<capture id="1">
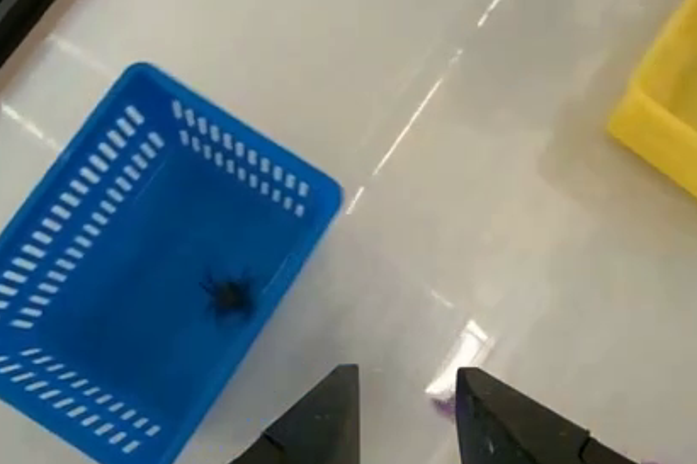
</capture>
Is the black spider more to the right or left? left
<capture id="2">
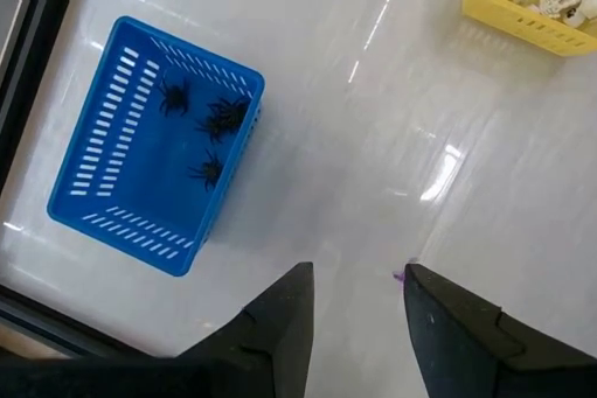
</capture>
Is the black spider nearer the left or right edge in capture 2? left
